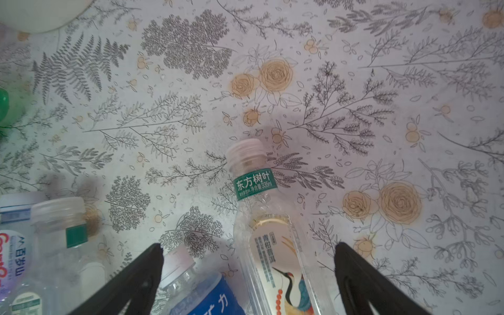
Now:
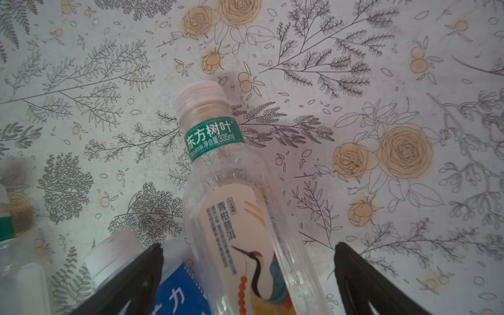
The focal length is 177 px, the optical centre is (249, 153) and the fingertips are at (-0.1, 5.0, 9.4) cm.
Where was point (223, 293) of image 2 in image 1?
[265, 300]
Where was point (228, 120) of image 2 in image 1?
[267, 171]
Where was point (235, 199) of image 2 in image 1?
[275, 233]
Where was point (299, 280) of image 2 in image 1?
[318, 296]
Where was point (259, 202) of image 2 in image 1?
[292, 238]
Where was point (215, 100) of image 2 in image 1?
[258, 155]
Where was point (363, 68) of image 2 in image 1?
[369, 134]
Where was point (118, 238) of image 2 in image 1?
[179, 251]
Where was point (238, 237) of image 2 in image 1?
[277, 261]
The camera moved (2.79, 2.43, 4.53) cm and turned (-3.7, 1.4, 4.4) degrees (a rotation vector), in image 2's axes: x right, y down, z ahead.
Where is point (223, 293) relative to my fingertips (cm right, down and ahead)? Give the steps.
Same point in image 1: (265, 300)
Lens distortion: small
Without the rotation = (265, 300) rotated by (3.7, -1.4, -4.4) degrees = (270, 280)
Shift in x = 270 - 223 = 47 px
Pixels from centre = 270 - 249 = 21 px
Depth = (focal length * move right - pixels from centre * move ahead) / shift = (177 * 2.79 - 21 * 4.53) / 47 = (493.83 - 95.13) / 47 = 398.7 / 47 = 8.5 cm
Right of the camera ≈ -1.2 cm
Down from the camera ≈ 6.3 cm
Offset = (right, down, depth) - fingertips = (-1.2, 6.3, 8.5) - (-0.1, 5.0, 9.4) = (-1.1, 1.3, -0.9) cm
If I closed now, would that point be between the fingertips? yes
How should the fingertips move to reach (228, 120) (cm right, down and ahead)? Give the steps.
Same point in image 1: (267, 171)
Lens distortion: small, but non-square pixels can throw off triangulation
Depth by eye ≈ 12.1 cm
Right of the camera ≈ -1.4 cm
Down from the camera ≈ -2.1 cm
Offset = (right, down, depth) - fingertips = (-1.4, -2.1, 12.1) - (-0.1, 5.0, 9.4) = (-1.3, -7.1, 2.7) cm
If I closed now, would that point be between the fingertips? no
